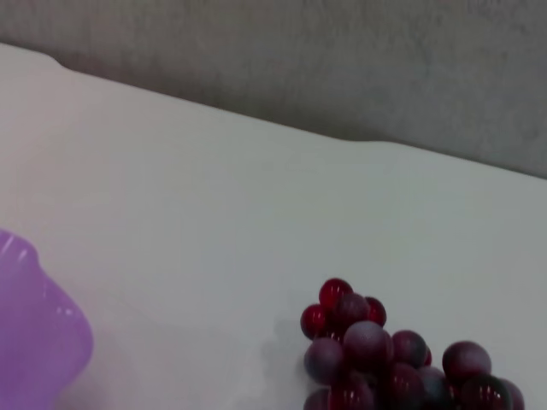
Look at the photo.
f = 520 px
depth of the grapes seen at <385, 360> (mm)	221
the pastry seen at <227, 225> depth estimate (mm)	not found
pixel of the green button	no green button in view
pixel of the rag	not in the image
